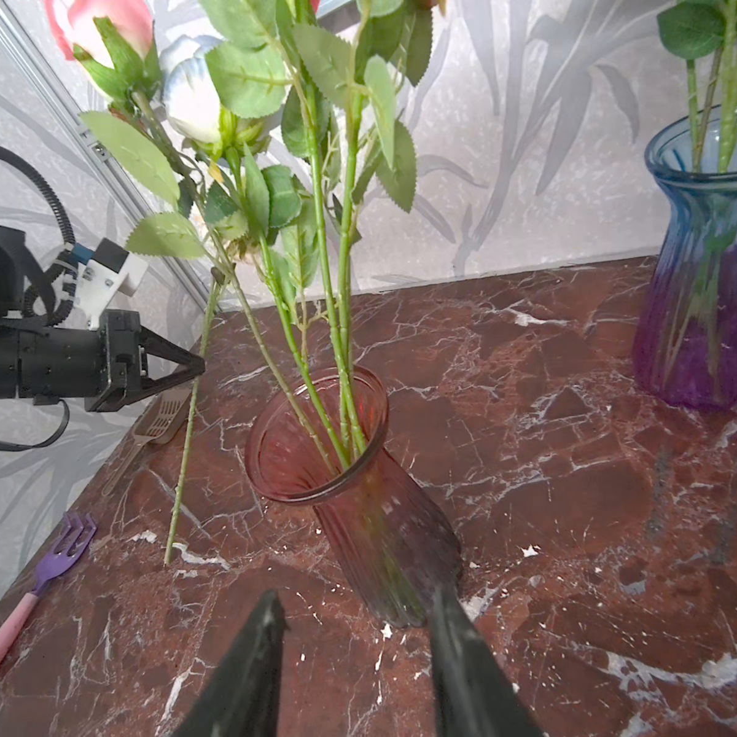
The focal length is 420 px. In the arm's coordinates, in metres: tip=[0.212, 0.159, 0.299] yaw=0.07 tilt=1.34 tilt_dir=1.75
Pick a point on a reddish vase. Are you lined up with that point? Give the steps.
Reddish vase: pixel (351, 471)
Where the gripper would land if it went straight down: below the picture
Offset right in the picture ≈ -0.033 m
Offset up in the picture ≈ 0.099 m
Picture right, in the arm's axes = (cos(yaw), sin(yaw)) = (cos(0.07), sin(0.07)) = (0.998, 0.070)
Picture up, in the arm's axes = (-sin(yaw), cos(yaw)) = (-0.070, 0.998)
Move = offset right × picture right + offset up × picture up = -0.033 × (0.998, 0.070) + 0.099 × (-0.070, 0.998) = (-0.040, 0.096) m
Target = tip + move = (0.212, 0.159) + (-0.040, 0.096) = (0.172, 0.255) m
Distance to move = √((-0.040)² + 0.096²) = 0.104 m
Lined up (within 0.02 m)? 0.104 ≥ 0.02, so no
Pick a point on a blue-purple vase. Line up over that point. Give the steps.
Blue-purple vase: pixel (715, 274)
Where the gripper would land if it went straight down: below the picture
Offset right in the picture ≈ 0.235 m
Offset up in the picture ≈ 0.244 m
Picture right, in the arm's axes = (cos(yaw), sin(yaw)) = (cos(0.07), sin(0.07)) = (0.998, 0.070)
Picture up, in the arm's axes = (-sin(yaw), cos(yaw)) = (-0.070, 0.998)
Move = offset right × picture right + offset up × picture up = 0.235 × (0.998, 0.070) + 0.244 × (-0.070, 0.998) = (0.217, 0.260) m
Target = tip + move = (0.212, 0.159) + (0.217, 0.260) = (0.429, 0.419) m
Distance to move = √(0.217² + 0.260²) = 0.339 m
Lined up already (within 0.02 m)? 0.339 ≥ 0.02, so no
